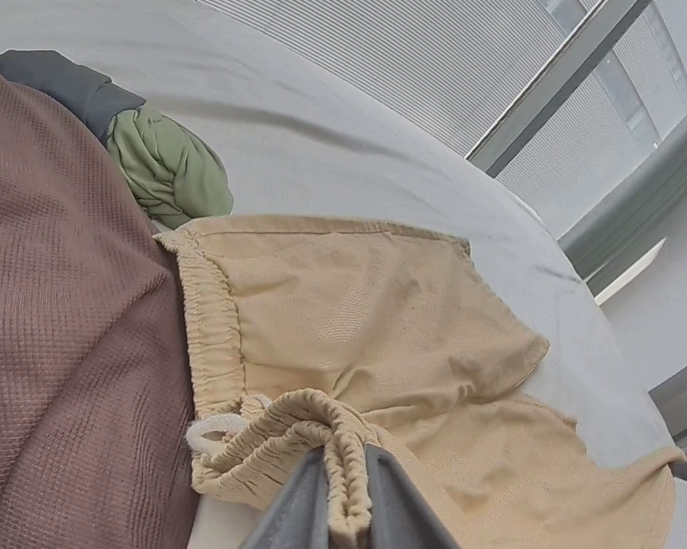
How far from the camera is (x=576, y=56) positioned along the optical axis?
3.461 feet

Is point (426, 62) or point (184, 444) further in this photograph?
point (426, 62)

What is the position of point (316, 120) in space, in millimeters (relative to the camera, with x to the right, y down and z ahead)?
(-46, -263, 547)

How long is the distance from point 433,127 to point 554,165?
622 millimetres

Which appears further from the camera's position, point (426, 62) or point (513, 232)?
point (426, 62)

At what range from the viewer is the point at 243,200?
12.58 inches

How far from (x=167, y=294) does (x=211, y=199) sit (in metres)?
0.11

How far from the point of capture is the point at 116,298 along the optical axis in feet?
0.48

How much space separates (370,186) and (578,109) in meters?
1.34

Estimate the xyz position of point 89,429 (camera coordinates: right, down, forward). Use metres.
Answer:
(-0.113, 0.070, 0.122)

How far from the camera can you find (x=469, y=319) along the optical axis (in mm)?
399

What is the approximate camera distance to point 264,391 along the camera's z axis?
180mm

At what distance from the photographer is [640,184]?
1361mm

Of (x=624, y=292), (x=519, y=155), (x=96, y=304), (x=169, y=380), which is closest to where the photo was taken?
(x=96, y=304)

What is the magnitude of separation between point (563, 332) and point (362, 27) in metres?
1.13

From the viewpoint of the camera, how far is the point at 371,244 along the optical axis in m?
0.36

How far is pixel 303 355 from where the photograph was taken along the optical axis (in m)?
0.19

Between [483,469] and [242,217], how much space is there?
29.7 centimetres

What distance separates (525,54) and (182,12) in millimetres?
1262

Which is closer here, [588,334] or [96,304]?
[96,304]

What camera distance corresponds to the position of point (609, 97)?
115.5cm

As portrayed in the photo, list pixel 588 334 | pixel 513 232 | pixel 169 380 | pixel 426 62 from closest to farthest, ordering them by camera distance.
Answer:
pixel 169 380
pixel 588 334
pixel 513 232
pixel 426 62

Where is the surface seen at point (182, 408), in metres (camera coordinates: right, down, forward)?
(-0.084, 0.070, 0.160)
